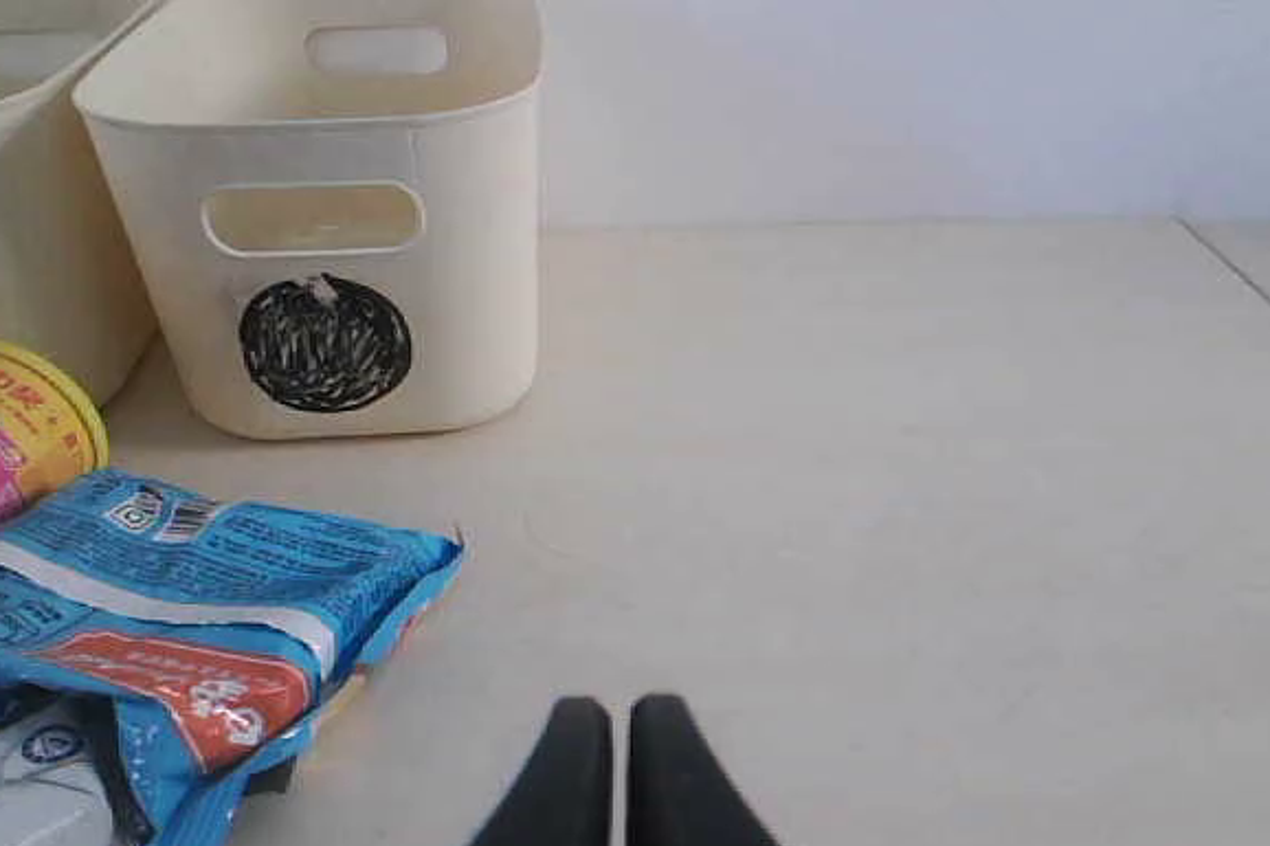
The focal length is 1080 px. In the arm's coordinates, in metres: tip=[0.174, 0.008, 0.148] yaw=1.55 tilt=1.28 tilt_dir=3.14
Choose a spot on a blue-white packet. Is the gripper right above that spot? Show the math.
Blue-white packet: at (179, 638)
Spot straight below the gripper: below the picture
Gap right in the picture ≈ -0.130 m
Gap up in the picture ≈ 0.143 m
Picture right, in the arm's axes = (cos(yaw), sin(yaw)) = (cos(1.55), sin(1.55)) = (0.021, 1.000)
Picture up, in the arm's axes = (-sin(yaw), cos(yaw)) = (-1.000, 0.021)
Move = gap right · picture right + gap up · picture up = -0.130 · (0.021, 1.000) + 0.143 · (-1.000, 0.021) = (-0.146, -0.127) m
Goal = tip + move = (0.174, 0.008) + (-0.146, -0.127) = (0.028, -0.119) m
Distance to move = √((-0.146)² + (-0.127)²) = 0.194 m
Lined up (within 0.02 m)? 0.194 ≥ 0.02, so no
